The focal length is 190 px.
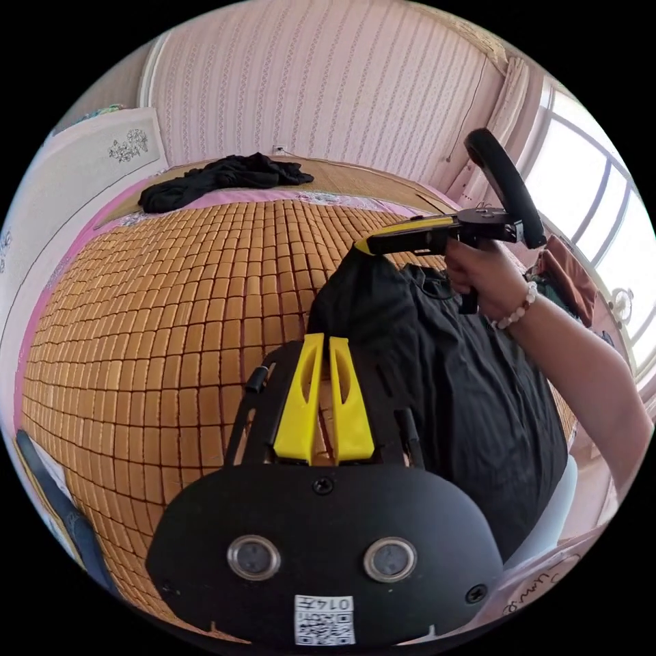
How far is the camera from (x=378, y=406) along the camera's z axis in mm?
77

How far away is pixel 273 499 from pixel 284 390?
46mm

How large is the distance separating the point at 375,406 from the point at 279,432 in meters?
0.040

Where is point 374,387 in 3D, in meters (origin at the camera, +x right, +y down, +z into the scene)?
(0.020, 0.024, 0.085)

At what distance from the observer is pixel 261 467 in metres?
0.049

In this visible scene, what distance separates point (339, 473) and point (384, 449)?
0.020 metres

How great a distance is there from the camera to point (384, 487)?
4.4 cm

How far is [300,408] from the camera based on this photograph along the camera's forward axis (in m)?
0.076

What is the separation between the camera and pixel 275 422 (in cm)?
6.9

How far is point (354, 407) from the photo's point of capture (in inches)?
2.99

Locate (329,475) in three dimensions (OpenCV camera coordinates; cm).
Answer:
(0.0, 4.2, 4.8)

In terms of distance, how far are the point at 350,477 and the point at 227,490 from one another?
1.48 inches

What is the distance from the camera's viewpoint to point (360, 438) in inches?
2.55

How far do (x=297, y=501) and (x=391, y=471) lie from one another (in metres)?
0.029

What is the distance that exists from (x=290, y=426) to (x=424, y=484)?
2.02 inches

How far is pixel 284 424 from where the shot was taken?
6.9 cm

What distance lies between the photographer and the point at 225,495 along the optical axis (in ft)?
0.130

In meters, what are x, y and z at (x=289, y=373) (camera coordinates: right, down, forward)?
(-0.020, 0.018, 0.091)
